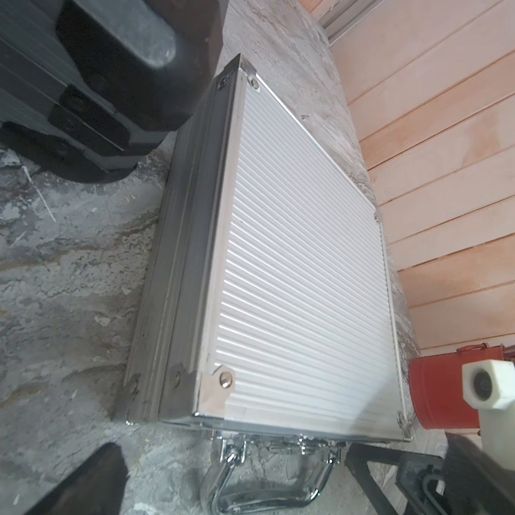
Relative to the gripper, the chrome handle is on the left.
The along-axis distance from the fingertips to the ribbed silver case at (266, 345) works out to 6.3cm.
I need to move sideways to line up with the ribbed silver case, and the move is 0.9cm to the left.
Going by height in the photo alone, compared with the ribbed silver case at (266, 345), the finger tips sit lower.
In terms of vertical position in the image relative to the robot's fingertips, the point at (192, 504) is further down.
